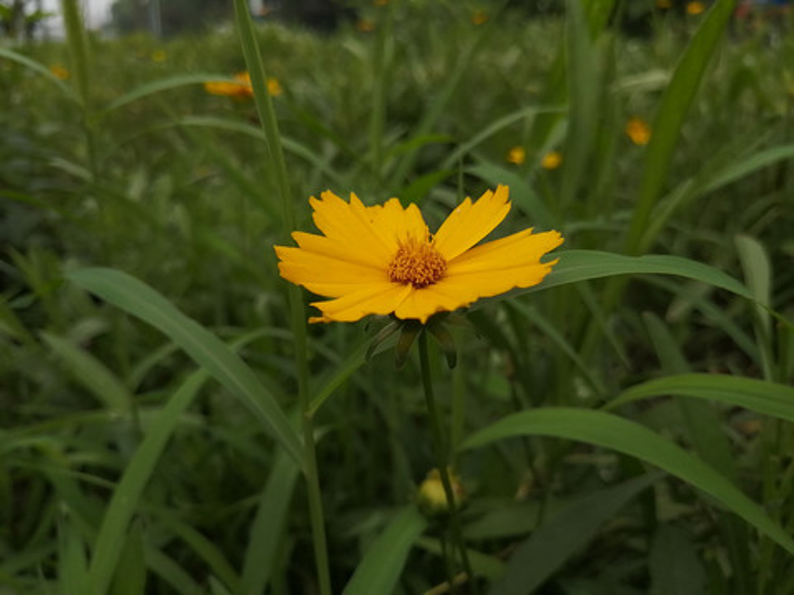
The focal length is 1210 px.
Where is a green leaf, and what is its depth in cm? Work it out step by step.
Pixel: (631, 266)
Opposite edges: (511, 291), (751, 293)
Apparent size = sqrt((751 - 511)^2 + (293 - 291)^2) = 240 px
Physical size: about 4.5 cm
Depth = focal length * physical size / apparent size = 1210 * 4.5 / 240 = 22.7 cm
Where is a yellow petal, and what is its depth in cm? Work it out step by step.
Pixel: (507, 253)
Opposite edges: (447, 268), (561, 238)
Apparent size = sqrt((561 - 447)^2 + (268 - 238)^2) = 118 px
Physical size: about 2.2 cm
Depth = focal length * physical size / apparent size = 1210 * 2.2 / 118 = 22.6 cm
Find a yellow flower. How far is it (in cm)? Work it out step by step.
Pixel: (411, 258)
Opposite edges: (278, 265), (559, 242)
Apparent size = sqrt((559 - 278)^2 + (265 - 242)^2) = 282 px
Physical size: about 5.4 cm
Depth = focal length * physical size / apparent size = 1210 * 5.4 / 282 = 23.2 cm
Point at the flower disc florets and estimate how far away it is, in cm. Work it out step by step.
Pixel: (417, 265)
Opposite edges: (389, 265), (445, 263)
Apparent size = sqrt((445 - 389)^2 + (265 - 263)^2) = 56 px
Physical size: about 1.1 cm
Depth = focal length * physical size / apparent size = 1210 * 1.1 / 56 = 23.8 cm
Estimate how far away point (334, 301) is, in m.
0.21
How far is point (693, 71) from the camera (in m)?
0.28
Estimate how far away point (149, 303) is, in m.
0.27
